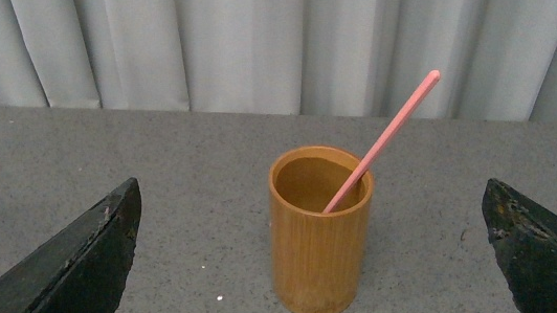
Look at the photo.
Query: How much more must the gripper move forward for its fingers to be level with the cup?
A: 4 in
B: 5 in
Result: B
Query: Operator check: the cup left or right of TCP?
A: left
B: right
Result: B
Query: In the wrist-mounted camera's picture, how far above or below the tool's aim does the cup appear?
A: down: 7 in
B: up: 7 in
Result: A
